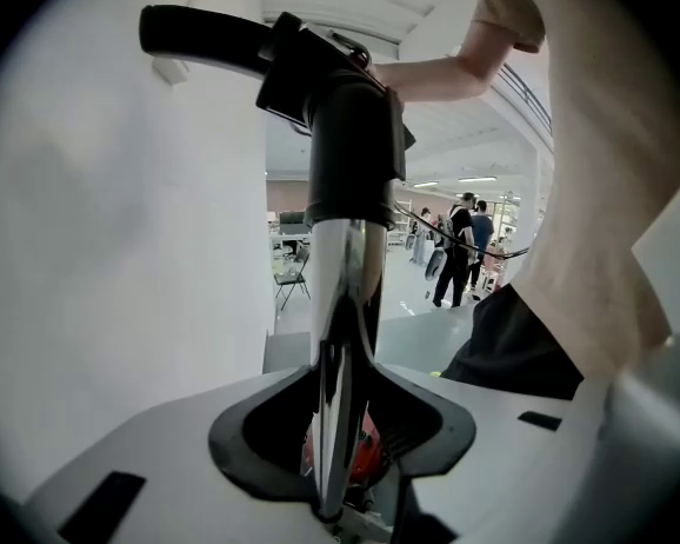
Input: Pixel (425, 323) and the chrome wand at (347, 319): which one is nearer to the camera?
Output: the chrome wand at (347, 319)
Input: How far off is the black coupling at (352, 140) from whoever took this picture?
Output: approx. 0.08 meters
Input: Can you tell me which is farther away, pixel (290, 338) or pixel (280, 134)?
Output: pixel (280, 134)
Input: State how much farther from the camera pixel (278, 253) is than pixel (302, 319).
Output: approx. 1.86 meters
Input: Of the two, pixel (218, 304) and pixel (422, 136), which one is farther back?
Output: pixel (422, 136)
